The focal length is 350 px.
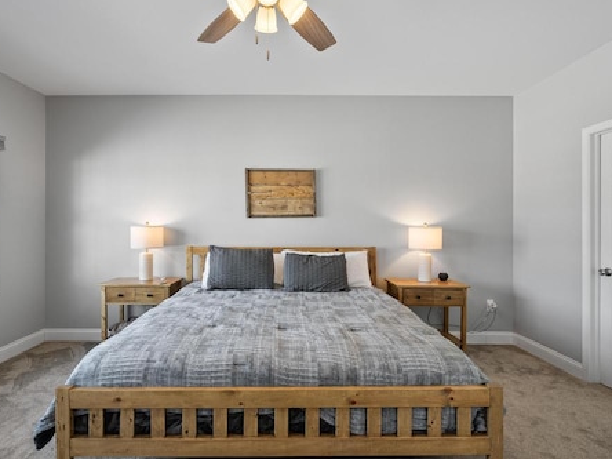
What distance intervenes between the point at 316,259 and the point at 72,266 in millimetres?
2582

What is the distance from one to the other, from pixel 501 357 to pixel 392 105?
106 inches

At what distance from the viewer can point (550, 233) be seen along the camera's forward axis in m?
3.35

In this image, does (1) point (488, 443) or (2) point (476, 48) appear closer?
(1) point (488, 443)

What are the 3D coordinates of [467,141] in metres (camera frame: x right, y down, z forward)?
(1.70, -0.93, 3.81)

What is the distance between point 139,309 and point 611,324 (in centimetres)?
415

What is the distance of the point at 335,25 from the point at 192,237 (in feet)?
7.86

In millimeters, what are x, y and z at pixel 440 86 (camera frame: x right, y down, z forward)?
(1301, -1404, 3510)

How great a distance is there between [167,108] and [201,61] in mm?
964

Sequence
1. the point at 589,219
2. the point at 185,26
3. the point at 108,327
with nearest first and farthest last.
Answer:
the point at 185,26 < the point at 589,219 < the point at 108,327

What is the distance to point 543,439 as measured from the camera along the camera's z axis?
212 centimetres

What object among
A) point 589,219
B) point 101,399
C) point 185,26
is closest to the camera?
point 101,399

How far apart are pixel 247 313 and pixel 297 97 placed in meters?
2.42

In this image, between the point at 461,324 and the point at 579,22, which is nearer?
the point at 579,22

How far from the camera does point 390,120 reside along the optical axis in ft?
12.4

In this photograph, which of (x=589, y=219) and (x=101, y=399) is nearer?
(x=101, y=399)

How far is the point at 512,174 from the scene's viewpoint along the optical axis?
12.6 ft

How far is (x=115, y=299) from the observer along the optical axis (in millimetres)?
3138

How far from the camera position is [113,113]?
3588 mm

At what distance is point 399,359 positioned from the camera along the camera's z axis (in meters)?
1.63

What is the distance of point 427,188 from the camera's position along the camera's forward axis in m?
3.80

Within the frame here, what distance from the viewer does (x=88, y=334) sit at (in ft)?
11.7

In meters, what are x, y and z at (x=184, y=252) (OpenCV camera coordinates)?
(-1.30, 0.25, 3.66)
